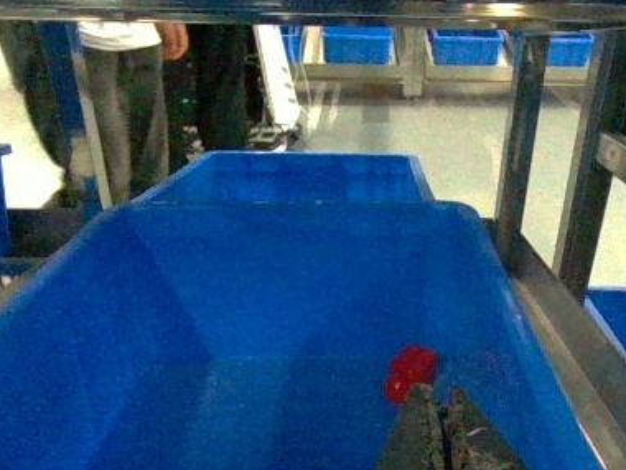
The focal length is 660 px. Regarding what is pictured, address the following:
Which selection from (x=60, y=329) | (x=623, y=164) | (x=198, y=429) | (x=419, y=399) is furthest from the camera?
(x=623, y=164)

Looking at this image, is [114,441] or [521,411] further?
[114,441]

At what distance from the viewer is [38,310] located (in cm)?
45.6

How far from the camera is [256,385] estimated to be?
0.636m

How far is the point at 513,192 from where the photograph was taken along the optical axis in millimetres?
1035

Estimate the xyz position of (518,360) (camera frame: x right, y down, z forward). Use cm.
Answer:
(11.6, 7.2, 36.5)

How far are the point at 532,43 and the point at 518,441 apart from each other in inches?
29.15

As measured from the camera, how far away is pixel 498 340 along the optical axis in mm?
421

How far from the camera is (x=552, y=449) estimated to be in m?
0.292

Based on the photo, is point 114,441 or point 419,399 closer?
point 419,399

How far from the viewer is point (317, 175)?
3.675ft

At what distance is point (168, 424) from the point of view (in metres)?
0.589

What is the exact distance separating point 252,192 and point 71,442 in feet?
2.218

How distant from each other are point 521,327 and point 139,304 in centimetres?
37.2

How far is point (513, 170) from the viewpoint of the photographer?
1.032m

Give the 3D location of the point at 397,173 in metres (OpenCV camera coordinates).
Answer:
(0.138, -0.098, 1.075)

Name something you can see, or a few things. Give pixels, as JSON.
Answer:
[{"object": "block", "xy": [409, 371]}]

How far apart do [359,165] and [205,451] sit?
2.136ft
